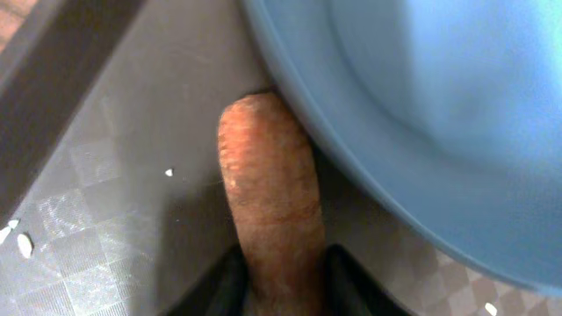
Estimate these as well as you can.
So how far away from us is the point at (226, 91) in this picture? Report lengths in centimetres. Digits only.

9.8

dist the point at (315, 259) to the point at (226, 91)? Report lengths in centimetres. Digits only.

6.2

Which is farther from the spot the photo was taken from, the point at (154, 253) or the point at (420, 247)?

point at (420, 247)

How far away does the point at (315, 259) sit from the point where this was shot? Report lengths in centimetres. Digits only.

8.3

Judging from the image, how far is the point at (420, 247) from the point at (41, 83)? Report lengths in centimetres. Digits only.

14.4

